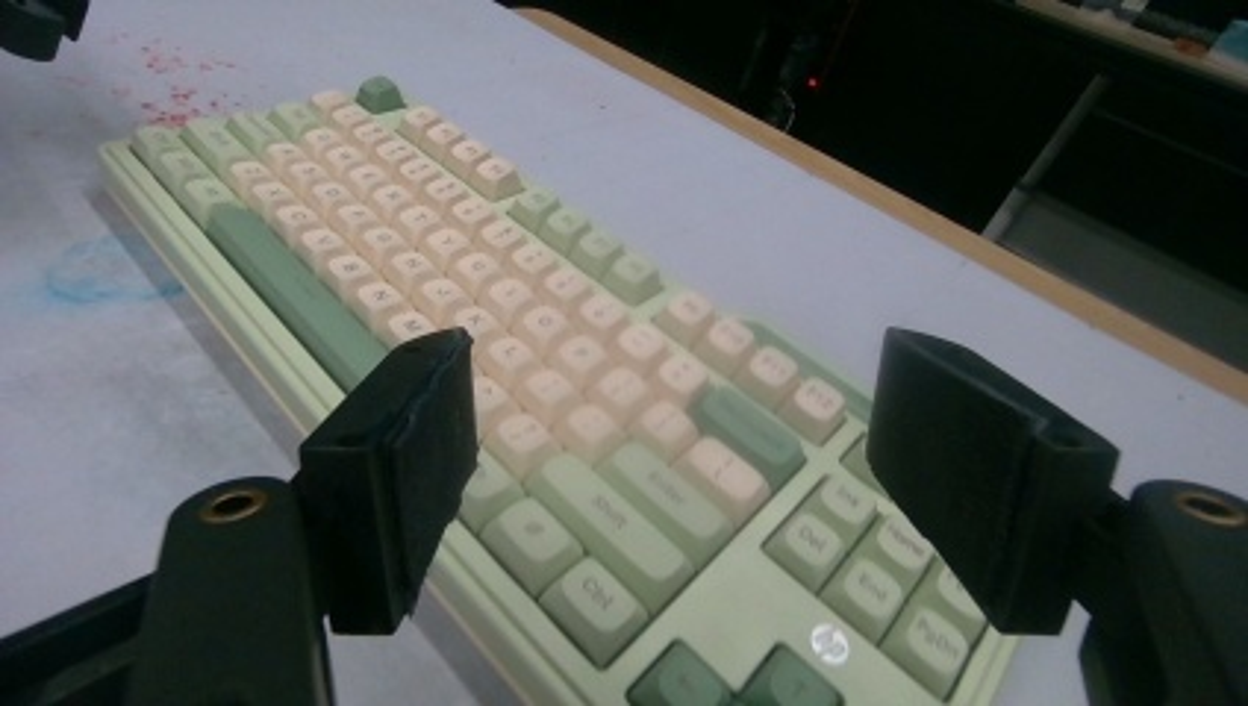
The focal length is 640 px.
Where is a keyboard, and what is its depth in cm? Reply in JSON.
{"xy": [681, 563], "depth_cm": 16.6}
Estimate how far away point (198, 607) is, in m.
0.054
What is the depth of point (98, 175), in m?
0.283
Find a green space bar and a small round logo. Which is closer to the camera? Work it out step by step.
Green space bar: at (337, 336), depth ≈ 20.3 cm
Small round logo: at (828, 639), depth ≈ 16.5 cm
Comparison: 16.5 < 20.3
Answer: small round logo
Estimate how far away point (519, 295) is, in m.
0.231
